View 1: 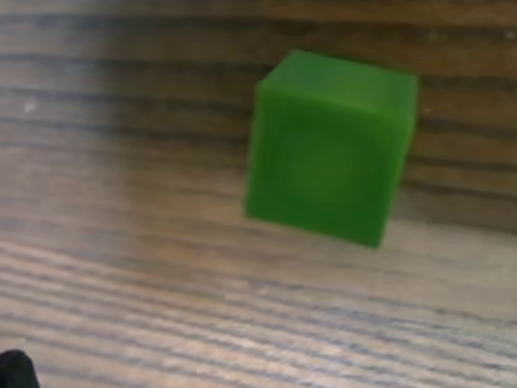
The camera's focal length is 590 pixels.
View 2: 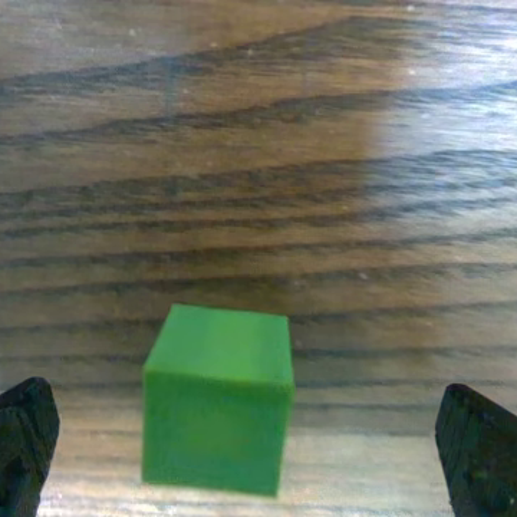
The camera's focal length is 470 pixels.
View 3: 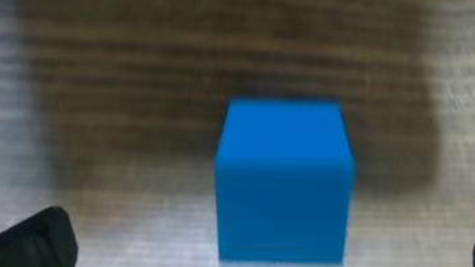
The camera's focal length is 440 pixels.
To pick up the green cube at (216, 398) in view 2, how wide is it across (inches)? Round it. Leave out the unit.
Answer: 1
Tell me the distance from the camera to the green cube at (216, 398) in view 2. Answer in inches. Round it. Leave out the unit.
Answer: 3
